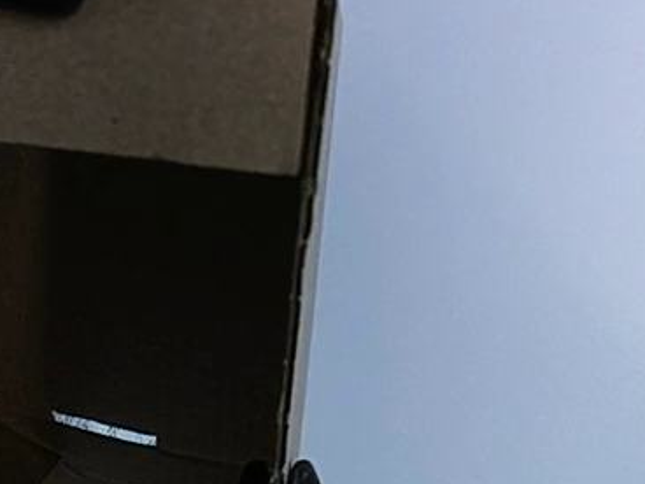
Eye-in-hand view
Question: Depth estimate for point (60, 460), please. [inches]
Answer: 7.4 in.

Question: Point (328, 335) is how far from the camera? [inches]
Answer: 20.7 in.

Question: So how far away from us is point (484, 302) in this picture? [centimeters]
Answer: 51.0 cm.

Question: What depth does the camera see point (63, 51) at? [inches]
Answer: 2.3 in.

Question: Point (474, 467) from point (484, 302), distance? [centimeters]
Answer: 16.6 cm.

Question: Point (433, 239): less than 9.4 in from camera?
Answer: Nope.

